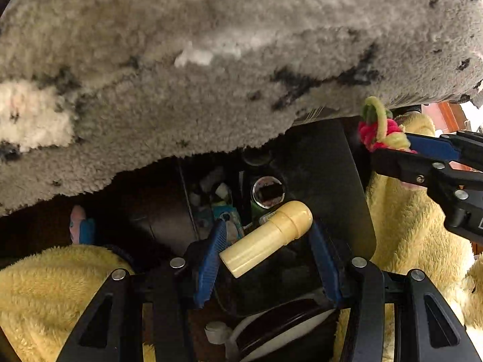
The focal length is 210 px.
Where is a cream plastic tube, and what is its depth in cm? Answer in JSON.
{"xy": [267, 239], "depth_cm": 10.1}
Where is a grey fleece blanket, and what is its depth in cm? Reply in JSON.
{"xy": [235, 56], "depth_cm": 7.6}
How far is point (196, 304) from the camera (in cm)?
6.1
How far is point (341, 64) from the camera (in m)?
0.11
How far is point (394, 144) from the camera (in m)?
0.12
